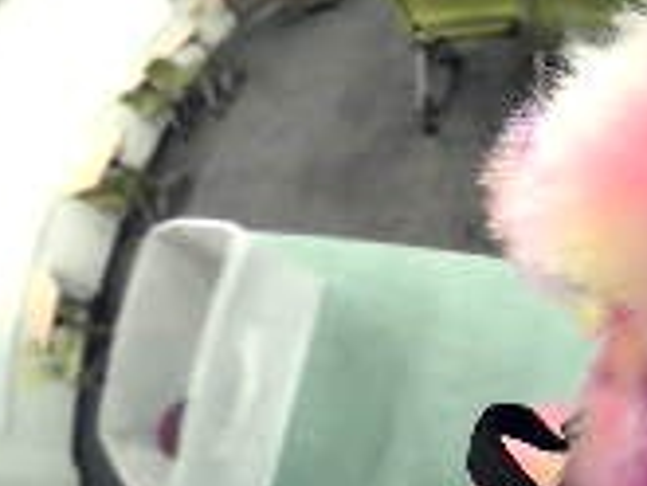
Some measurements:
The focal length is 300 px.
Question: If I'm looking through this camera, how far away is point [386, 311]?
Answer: around 37 cm

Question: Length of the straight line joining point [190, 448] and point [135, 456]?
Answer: around 16 cm

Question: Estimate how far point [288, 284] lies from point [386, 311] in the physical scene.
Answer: around 13 cm

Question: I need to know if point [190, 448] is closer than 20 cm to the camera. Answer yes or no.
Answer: no

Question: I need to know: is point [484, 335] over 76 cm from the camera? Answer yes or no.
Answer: no

